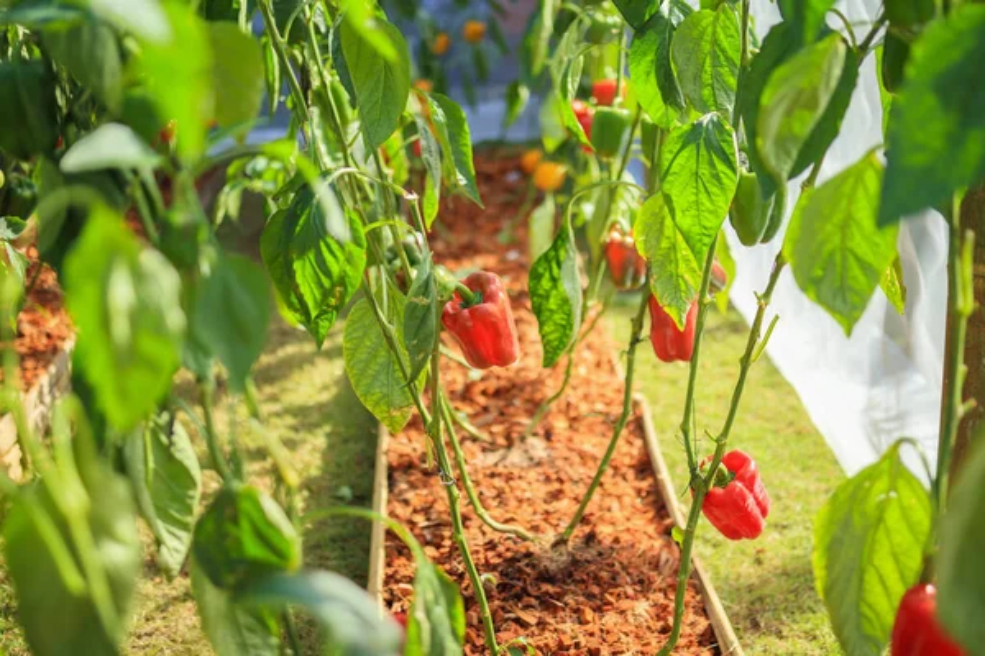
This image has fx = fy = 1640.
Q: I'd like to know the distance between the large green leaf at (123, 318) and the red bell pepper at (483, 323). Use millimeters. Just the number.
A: 676
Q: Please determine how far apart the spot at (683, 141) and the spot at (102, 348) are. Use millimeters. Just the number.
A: 536
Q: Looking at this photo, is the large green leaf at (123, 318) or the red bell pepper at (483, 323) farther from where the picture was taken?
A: red bell pepper
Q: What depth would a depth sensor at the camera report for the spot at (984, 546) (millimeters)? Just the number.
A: 969
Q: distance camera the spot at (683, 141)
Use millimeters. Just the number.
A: 1319
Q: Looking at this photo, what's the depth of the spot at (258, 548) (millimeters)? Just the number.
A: 1107
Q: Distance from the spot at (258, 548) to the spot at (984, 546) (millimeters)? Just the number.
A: 470
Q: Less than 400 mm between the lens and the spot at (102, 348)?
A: nope
